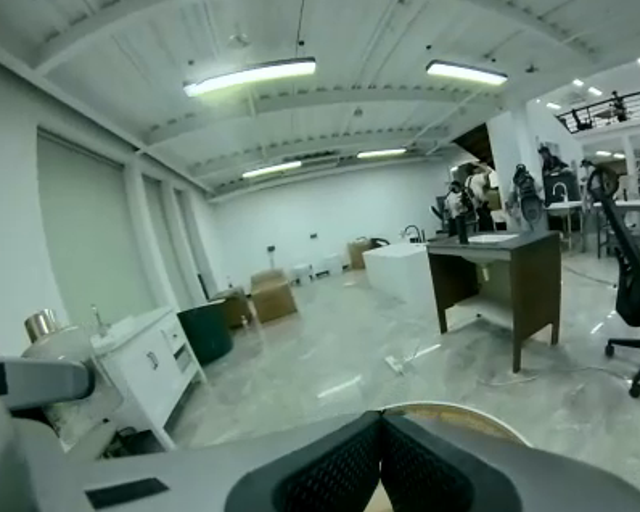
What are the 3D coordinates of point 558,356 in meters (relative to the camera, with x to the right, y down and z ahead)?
(1.432, 0.591, 0.941)

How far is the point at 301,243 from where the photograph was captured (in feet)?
19.25

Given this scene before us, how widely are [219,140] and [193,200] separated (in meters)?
1.52

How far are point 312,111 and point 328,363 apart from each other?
360.0 cm

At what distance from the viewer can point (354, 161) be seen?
5.69m

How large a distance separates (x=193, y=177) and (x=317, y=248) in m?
2.99

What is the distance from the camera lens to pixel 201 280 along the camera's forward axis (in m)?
4.72

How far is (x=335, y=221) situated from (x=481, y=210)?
3.32 m

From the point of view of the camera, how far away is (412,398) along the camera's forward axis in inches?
45.96

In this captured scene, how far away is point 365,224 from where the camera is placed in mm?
5895

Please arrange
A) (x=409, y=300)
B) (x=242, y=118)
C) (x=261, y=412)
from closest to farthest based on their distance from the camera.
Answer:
1. (x=261, y=412)
2. (x=409, y=300)
3. (x=242, y=118)

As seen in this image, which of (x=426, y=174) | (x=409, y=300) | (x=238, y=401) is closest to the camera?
(x=238, y=401)

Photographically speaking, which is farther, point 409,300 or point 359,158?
point 359,158

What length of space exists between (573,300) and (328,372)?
90.99 inches

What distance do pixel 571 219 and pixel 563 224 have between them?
24.3 cm

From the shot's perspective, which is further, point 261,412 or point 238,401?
point 238,401

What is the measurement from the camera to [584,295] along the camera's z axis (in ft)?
4.59

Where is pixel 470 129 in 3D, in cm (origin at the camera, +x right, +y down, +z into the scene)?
(302.4, -284.3, 433.2)

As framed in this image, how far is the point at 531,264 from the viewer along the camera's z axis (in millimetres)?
948

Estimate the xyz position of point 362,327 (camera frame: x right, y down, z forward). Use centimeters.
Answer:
(42.4, 74.2, 242.2)

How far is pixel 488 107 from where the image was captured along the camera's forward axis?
11.815 feet

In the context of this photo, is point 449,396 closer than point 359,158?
Yes

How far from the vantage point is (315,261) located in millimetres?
5863
